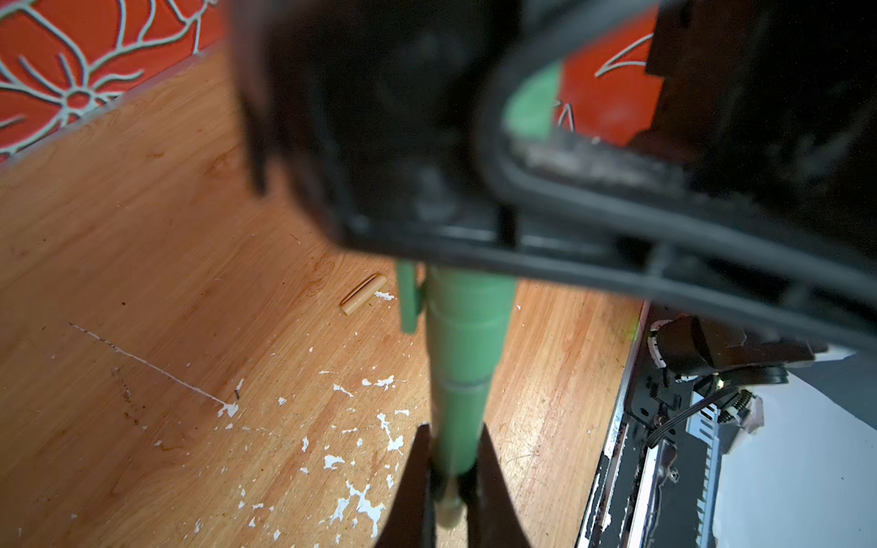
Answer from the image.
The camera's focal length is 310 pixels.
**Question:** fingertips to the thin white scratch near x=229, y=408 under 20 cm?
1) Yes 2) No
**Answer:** 2) No

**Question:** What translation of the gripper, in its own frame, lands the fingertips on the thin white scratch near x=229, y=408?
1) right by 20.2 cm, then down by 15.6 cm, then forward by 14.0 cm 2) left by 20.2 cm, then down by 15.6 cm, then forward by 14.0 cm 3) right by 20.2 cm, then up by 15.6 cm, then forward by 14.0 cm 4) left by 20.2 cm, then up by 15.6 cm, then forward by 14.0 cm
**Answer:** 2) left by 20.2 cm, then down by 15.6 cm, then forward by 14.0 cm

